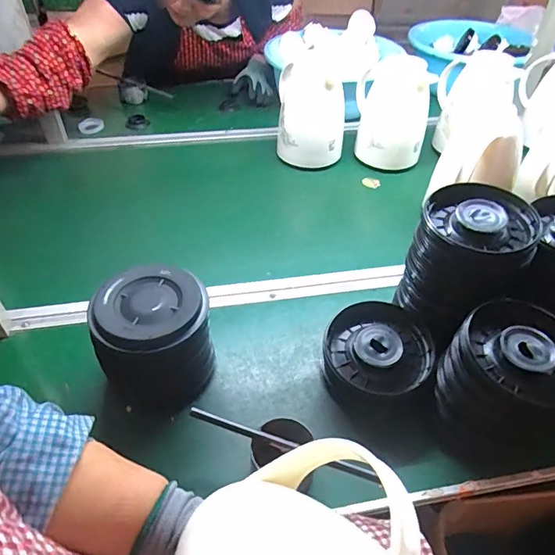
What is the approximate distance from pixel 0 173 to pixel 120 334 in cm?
55.8

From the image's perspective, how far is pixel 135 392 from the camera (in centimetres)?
57.0

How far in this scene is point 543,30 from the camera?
1.04m

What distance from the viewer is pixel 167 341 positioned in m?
0.50

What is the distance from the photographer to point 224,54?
3.460 ft

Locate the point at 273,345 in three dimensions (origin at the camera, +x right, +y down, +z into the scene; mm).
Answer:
(-6, 99, 659)

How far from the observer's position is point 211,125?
3.492 feet

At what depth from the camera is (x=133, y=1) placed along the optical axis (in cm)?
86.1

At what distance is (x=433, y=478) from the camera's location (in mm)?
530

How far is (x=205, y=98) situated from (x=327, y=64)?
1.108 feet

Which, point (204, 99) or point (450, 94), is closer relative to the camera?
point (450, 94)

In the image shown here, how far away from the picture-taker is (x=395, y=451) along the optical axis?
1.825ft

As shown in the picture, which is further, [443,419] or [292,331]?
[292,331]

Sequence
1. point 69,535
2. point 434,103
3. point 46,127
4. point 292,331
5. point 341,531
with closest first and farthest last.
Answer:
point 341,531, point 69,535, point 292,331, point 46,127, point 434,103

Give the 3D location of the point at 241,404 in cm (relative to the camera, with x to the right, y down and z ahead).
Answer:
(-4.6, 16.6, 58.7)

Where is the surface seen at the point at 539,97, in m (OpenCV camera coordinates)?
(0.595, -0.409, 1.022)

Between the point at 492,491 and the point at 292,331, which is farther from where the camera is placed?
the point at 292,331

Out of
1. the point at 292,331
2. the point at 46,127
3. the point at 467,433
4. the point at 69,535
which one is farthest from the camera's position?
the point at 46,127

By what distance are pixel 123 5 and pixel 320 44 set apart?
48.7cm

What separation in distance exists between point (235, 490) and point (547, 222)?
1.802 ft

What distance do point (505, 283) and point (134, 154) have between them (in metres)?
0.74

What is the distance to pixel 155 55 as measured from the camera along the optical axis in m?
0.98

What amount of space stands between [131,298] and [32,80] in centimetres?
46.8
